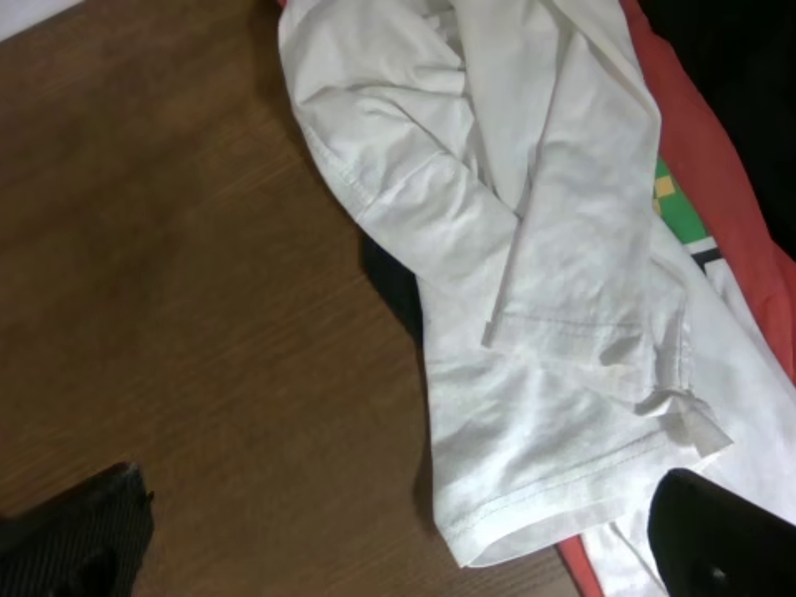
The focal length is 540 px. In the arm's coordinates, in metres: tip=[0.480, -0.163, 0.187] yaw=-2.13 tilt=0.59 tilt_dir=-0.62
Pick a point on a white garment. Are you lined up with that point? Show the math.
White garment: pixel (476, 113)
Going straight down, the gripper lands at: (384, 418)
Offset right in the picture ~ 0.043 m
Offset up in the picture ~ 0.153 m
Picture right, in the arm's axes = (cos(yaw), sin(yaw)) = (cos(-2.13), sin(-2.13)) = (-0.531, -0.848)
Picture up, in the arm's axes = (-sin(yaw), cos(yaw)) = (0.848, -0.531)
Move = offset right * picture right + offset up * picture up = 0.043 * (-0.531, -0.848) + 0.153 * (0.848, -0.531) = (0.107, -0.118) m
Goal = tip + move = (0.480, -0.163) + (0.107, -0.118) = (0.587, -0.281) m
Distance to move = sqrt(0.107**2 + (-0.118)**2) = 0.159 m
Lined up (within 0.02 m)? 0.159 >= 0.02, so no
